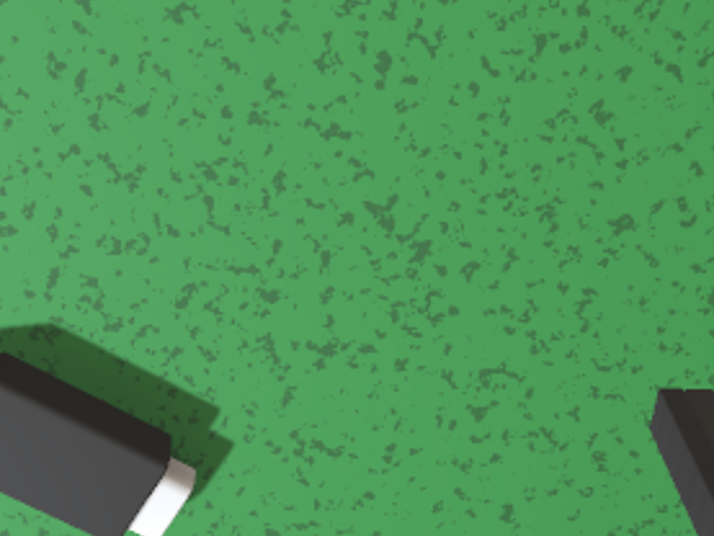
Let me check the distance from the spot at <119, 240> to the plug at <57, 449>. 3.7 cm
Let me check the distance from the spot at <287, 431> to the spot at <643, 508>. 6.8 cm
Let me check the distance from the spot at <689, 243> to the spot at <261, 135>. 7.3 cm
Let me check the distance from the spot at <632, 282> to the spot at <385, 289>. 4.2 cm
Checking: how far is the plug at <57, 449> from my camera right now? 19.0 cm
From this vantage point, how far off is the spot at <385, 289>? 19.4 cm
